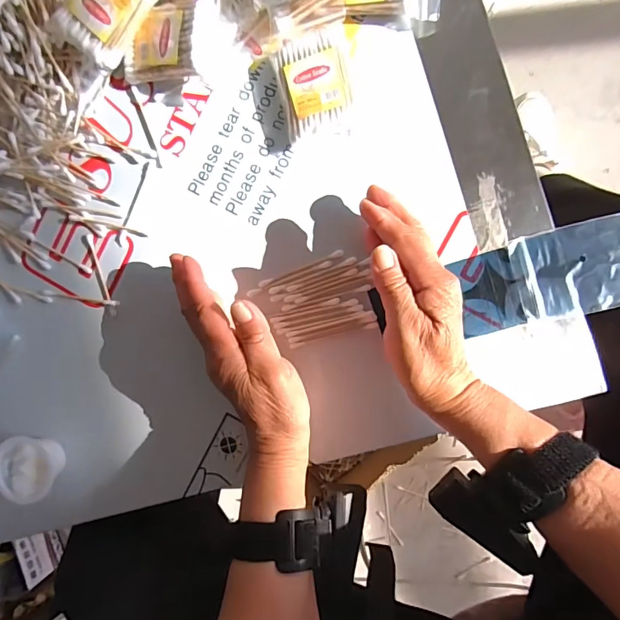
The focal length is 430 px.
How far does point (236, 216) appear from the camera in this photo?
35.5 cm

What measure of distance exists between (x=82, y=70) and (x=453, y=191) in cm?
32.0

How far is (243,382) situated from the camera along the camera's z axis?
276 mm

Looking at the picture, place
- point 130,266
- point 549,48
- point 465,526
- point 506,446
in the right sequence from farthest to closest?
point 549,48 > point 130,266 > point 465,526 > point 506,446

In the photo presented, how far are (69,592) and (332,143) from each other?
44.1 centimetres

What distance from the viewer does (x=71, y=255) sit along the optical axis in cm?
37.2

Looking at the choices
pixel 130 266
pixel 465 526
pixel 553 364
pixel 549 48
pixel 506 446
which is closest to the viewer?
pixel 506 446

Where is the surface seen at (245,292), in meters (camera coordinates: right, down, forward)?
(-0.053, -0.014, 0.353)

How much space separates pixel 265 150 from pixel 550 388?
290mm

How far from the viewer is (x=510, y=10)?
0.75 m

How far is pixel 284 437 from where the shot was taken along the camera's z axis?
28.5cm

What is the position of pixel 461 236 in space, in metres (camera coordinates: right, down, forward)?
(0.118, -0.057, 0.333)

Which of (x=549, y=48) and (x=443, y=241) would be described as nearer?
(x=443, y=241)

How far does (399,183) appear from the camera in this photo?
343 millimetres

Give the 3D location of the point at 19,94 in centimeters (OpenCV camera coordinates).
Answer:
(-24.5, -18.2, 36.2)

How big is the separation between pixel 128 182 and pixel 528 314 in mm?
341

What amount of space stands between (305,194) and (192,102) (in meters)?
0.12

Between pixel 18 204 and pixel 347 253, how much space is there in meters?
0.29

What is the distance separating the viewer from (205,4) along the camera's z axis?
0.32 m

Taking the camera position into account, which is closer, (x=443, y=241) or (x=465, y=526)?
(x=465, y=526)

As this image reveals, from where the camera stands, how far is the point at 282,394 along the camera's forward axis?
0.28m

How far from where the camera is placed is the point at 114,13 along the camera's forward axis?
1.063 ft
